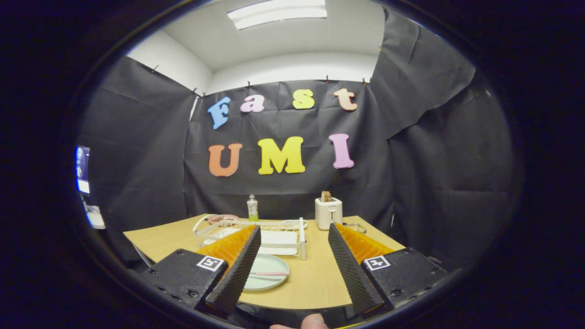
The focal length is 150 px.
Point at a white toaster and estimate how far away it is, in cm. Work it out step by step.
Pixel: (328, 212)
Edges: (315, 214), (342, 213)
Size in the image = sqrt((342 - 315)^2 + (214 - 213)^2) = 27 px
Physical size: about 13.1 cm
Depth = focal length * physical size / size in the image = 150 * 13.1 / 27 = 72.8 cm
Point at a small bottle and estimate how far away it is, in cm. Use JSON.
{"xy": [252, 208], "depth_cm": 76.1}
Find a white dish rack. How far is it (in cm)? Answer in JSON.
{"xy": [274, 236], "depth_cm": 58.9}
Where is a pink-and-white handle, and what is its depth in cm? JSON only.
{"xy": [269, 273], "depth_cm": 26.4}
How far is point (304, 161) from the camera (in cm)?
106.7
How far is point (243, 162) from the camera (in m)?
1.062
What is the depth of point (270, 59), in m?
1.410
